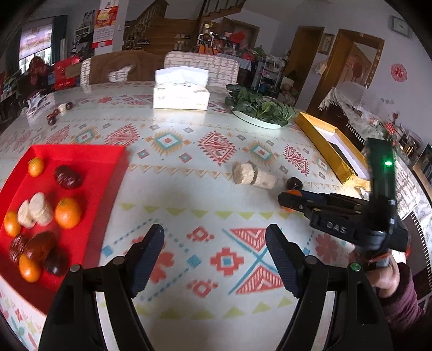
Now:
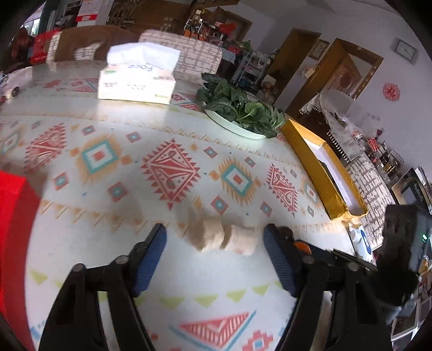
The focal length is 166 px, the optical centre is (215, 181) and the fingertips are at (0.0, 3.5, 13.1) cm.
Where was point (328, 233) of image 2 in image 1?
[339, 192]
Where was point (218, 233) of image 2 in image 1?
[250, 171]
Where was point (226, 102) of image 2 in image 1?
[248, 104]
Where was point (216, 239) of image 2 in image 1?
[249, 174]
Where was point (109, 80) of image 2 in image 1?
[161, 94]
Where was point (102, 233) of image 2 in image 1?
[177, 178]
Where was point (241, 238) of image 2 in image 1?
[265, 174]
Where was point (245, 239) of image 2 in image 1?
[267, 175]
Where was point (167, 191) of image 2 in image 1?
[217, 157]
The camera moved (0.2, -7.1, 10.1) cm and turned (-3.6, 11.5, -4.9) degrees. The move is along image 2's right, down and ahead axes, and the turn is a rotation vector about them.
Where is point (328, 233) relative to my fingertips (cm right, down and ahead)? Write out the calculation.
In image 1: (339, 192)
Lens distortion: too large to triangulate
Depth: about 24.7 cm
Right of the camera: about 21.3 cm
Down from the camera: about 9.7 cm
From the fingertips = (right, down, depth) - fingertips = (21.3, 9.7, 24.7) - (0.0, 3.5, 13.1) = (21.3, 6.2, 11.6) cm
If I closed now, would that point be between the fingertips? no
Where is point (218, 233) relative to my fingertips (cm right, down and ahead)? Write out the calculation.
In image 1: (250, 171)
Lens distortion: small
Without the rotation = (250, 171) rotated by (3.6, -11.5, 4.9) degrees = (217, 162)
Parallax in y = 162 - 233 = -71 px
Pixels from centre = 162 - 181 = -19 px
Depth = (focal length * move down - pixels from centre * move ahead) / parallax = (166 * (-7.1) - (-19) * 10.1) / (-71) = (-1178.6 - (-191.9)) / (-71) = -986.7 / (-71) = 13.9 cm
Right of the camera: about 0.2 cm
Down from the camera: about 4.5 cm
From the fingertips = (right, down, depth) - fingertips = (0.2, 4.5, 13.9) - (0.0, 3.5, 13.1) = (0.2, 1.0, 0.8) cm
If I closed now, would that point be between the fingertips? maybe
